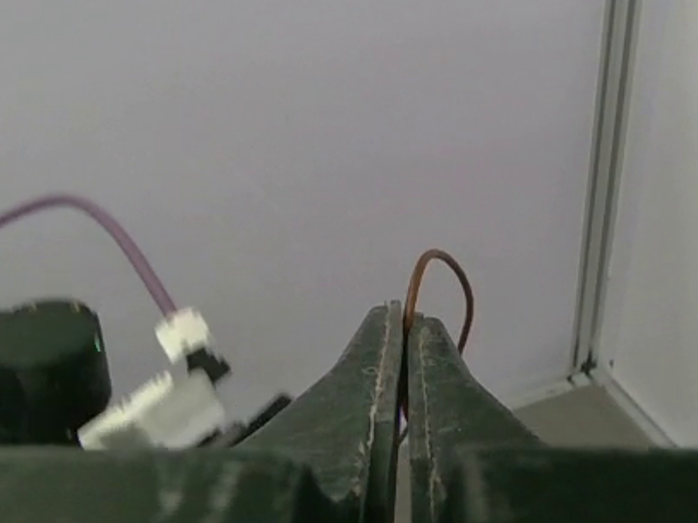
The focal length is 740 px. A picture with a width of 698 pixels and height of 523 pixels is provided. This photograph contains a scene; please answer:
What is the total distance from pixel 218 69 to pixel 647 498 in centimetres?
72.3

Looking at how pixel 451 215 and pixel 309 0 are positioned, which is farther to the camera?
pixel 451 215

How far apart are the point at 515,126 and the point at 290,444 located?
808 mm

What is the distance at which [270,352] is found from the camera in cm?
89.9

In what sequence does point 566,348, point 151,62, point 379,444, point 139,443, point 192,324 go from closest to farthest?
point 379,444, point 139,443, point 192,324, point 151,62, point 566,348

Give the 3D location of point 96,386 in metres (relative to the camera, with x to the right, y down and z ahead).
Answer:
(-0.127, 0.063, 0.391)

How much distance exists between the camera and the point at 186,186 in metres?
0.764

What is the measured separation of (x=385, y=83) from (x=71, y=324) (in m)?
0.473

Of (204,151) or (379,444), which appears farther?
(204,151)

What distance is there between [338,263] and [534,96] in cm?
29.6

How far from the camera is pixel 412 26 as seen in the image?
749 mm

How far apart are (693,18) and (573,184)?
0.256 metres

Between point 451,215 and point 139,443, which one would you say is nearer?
point 139,443

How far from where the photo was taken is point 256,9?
697 mm

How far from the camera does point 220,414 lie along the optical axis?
0.355m

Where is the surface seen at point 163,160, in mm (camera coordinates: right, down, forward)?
(-179, -100, 745)

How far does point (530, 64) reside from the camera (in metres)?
0.810

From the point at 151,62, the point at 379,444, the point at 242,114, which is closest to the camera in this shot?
the point at 379,444

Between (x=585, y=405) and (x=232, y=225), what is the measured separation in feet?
1.711

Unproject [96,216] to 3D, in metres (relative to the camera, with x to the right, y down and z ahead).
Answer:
(-0.241, -0.044, 0.740)

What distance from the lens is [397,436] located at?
9.3cm

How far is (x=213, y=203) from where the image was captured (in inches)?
30.79

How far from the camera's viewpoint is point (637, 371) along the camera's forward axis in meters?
0.955
